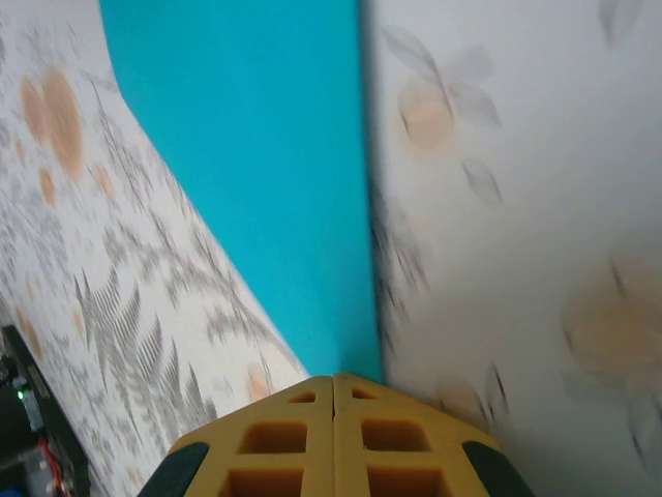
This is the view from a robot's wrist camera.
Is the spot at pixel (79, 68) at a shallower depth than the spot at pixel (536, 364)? No.
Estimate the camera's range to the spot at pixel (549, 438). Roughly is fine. 64 millimetres.
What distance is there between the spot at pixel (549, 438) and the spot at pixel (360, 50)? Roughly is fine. 71 millimetres.
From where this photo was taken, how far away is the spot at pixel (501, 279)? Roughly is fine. 64 millimetres.
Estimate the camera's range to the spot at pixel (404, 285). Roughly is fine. 76 millimetres.
